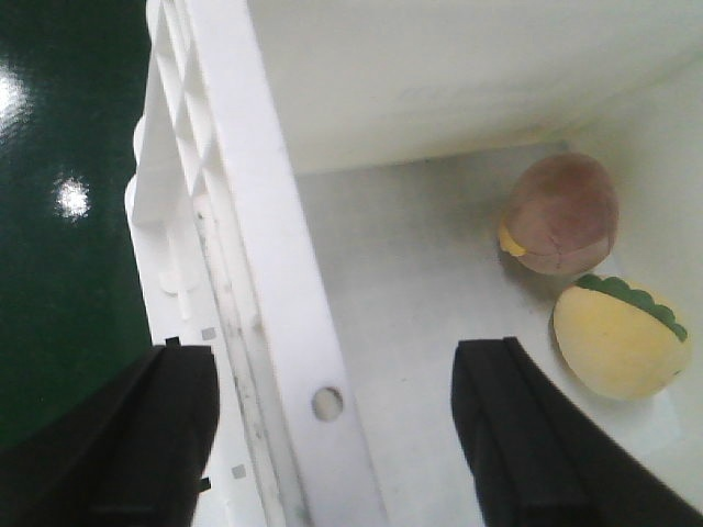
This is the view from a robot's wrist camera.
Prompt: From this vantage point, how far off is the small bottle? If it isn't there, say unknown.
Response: unknown

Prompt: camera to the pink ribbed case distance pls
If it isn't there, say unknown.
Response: unknown

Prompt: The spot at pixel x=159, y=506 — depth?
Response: ~2.8 inches

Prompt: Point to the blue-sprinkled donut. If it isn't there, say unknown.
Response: unknown

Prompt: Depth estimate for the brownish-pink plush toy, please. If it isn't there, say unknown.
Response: ~13.9 inches

